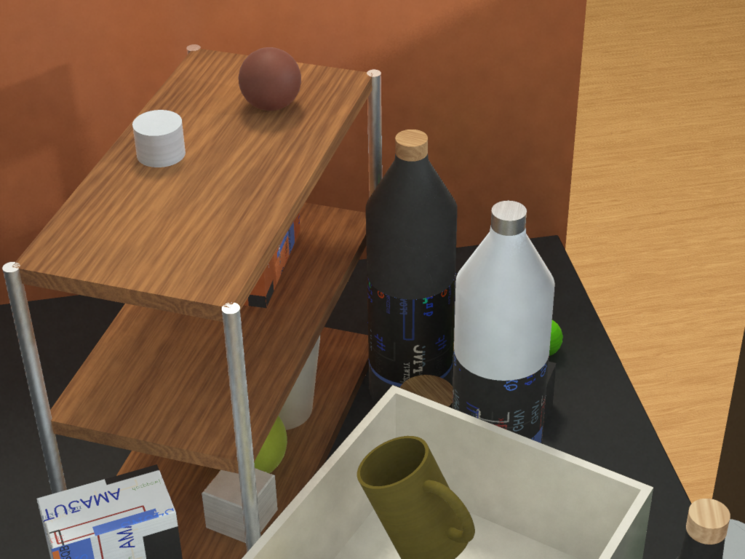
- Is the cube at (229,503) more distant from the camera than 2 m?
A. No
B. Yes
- A
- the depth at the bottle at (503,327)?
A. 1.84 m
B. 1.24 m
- B
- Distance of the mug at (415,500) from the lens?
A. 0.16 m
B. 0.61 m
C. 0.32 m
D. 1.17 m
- D
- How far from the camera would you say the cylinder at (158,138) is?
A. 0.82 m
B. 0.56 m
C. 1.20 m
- C
